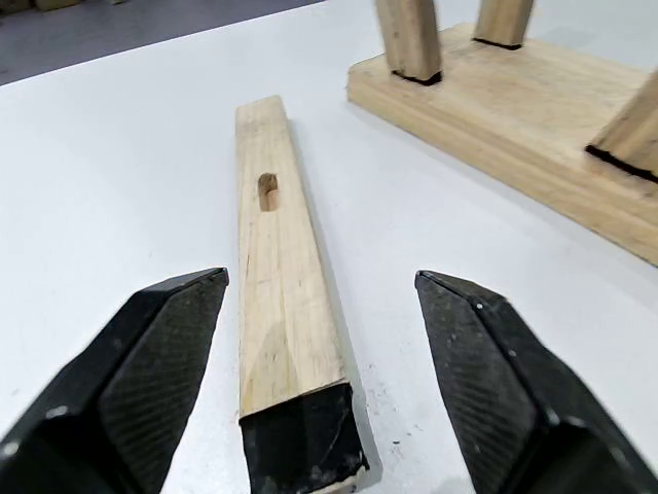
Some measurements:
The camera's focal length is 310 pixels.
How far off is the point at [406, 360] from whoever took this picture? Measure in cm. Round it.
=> around 13 centimetres
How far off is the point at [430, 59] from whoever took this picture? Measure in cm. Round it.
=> around 20 centimetres
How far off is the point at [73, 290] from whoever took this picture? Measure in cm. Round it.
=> around 16 centimetres
